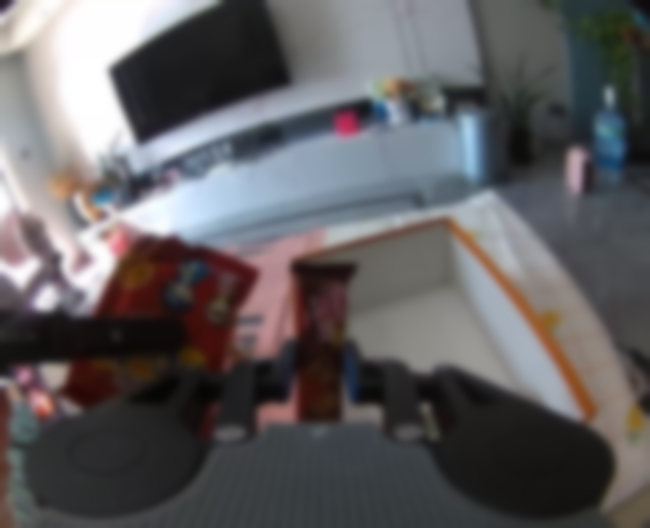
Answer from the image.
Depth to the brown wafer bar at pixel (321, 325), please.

0.142 meters

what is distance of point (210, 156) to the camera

1.928 meters

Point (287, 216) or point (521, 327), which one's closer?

Point (521, 327)

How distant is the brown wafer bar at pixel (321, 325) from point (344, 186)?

1.731 meters

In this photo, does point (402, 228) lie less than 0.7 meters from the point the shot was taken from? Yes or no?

Yes

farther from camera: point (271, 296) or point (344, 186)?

Point (344, 186)

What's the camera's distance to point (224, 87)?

1.552 meters

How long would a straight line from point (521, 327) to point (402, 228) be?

0.194 meters

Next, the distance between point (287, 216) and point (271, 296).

1.255 meters

